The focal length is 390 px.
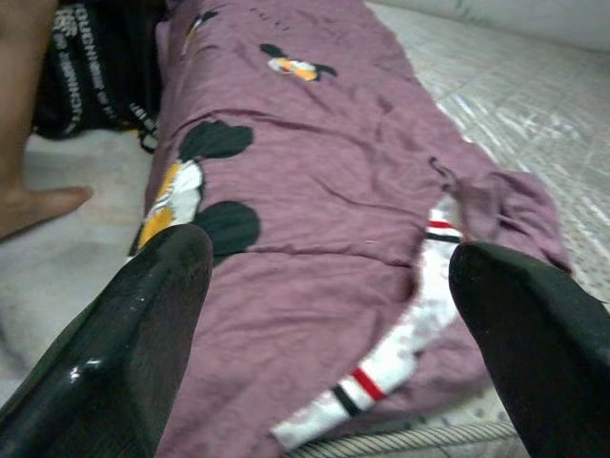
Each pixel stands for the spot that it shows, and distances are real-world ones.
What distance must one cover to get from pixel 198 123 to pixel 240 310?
318mm

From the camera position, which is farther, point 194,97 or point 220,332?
point 194,97

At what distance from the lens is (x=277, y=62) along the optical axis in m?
0.67

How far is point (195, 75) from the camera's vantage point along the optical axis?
629 mm

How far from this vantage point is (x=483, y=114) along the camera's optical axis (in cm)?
77.4

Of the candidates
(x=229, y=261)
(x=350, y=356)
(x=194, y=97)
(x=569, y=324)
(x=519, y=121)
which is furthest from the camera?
(x=519, y=121)

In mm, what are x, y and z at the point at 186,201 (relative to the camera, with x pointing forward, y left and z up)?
(397, 125, 26)

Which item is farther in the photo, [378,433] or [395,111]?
[395,111]

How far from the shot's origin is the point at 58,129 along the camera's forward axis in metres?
1.02

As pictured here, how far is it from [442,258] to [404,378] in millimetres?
117

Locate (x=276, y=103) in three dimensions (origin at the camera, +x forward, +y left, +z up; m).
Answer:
(0.564, 0.045, 0.180)

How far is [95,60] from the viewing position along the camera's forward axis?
97.8 cm

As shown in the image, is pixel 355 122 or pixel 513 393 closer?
pixel 513 393

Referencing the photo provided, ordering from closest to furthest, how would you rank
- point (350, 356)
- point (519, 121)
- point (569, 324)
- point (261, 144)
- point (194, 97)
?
point (569, 324) < point (350, 356) < point (261, 144) < point (194, 97) < point (519, 121)

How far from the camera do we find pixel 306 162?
0.47m

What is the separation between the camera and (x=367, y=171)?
47.5cm

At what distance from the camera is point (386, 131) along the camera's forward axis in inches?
21.93

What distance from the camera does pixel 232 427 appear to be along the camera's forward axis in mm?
219

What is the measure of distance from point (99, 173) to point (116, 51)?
32.3 centimetres

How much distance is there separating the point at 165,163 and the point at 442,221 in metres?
0.35

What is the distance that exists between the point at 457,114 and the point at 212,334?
0.66 metres

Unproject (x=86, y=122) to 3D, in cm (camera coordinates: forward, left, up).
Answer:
(104.9, 60.3, 28.5)
